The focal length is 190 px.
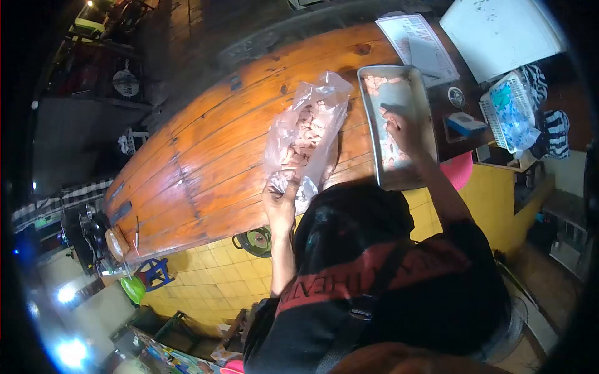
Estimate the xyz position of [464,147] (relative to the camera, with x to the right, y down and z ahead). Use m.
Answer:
(0.535, -0.138, 0.478)

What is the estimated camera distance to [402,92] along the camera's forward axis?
49.2cm

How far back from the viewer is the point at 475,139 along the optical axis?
0.444 m

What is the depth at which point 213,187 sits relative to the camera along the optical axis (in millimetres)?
648

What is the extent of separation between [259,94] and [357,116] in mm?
318

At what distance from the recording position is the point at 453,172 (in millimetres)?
881

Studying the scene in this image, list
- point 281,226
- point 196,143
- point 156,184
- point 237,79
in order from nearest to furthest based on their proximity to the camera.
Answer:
1. point 281,226
2. point 237,79
3. point 196,143
4. point 156,184

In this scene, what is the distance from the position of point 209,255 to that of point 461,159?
2.156m

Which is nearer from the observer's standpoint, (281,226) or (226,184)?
(281,226)

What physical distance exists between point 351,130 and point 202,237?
0.700 m

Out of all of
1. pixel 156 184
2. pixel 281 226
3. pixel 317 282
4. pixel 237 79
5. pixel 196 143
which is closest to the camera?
pixel 317 282

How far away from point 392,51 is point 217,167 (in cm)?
72.9

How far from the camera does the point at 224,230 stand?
2.207ft

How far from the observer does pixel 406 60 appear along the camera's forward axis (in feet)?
1.526

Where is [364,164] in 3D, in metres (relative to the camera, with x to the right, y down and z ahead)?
(0.179, -0.073, 0.570)

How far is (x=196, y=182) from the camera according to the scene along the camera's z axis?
653mm

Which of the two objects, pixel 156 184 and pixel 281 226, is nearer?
pixel 281 226

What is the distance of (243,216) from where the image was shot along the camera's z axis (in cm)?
64.5

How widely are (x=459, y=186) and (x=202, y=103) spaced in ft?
4.544

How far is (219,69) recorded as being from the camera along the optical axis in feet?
4.990

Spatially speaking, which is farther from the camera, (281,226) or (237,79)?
(237,79)

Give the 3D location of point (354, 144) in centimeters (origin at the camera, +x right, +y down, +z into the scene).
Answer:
(14.7, -13.2, 55.9)

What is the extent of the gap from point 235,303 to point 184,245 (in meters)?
1.341
